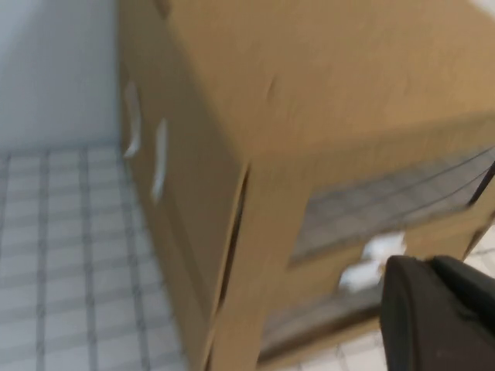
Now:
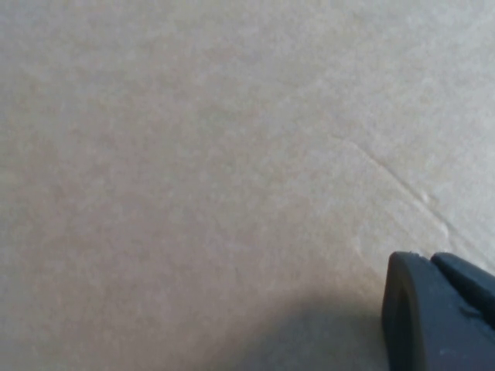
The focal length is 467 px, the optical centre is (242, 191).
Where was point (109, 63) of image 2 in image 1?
out of view
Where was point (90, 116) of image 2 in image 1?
out of view
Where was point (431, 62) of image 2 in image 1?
out of view
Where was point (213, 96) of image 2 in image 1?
out of view
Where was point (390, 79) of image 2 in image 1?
out of view
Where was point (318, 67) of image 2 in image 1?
out of view
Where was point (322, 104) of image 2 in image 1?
out of view
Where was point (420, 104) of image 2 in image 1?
out of view
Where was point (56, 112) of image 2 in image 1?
out of view
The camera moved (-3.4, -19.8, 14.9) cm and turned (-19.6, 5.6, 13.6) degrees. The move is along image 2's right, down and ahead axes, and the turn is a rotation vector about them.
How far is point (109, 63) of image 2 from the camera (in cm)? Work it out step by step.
Match in image 1: out of view, so can't triangulate
Depth ≈ 7.7 cm
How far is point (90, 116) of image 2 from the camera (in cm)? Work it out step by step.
Match in image 1: out of view, so can't triangulate
Depth ≈ 7.1 cm
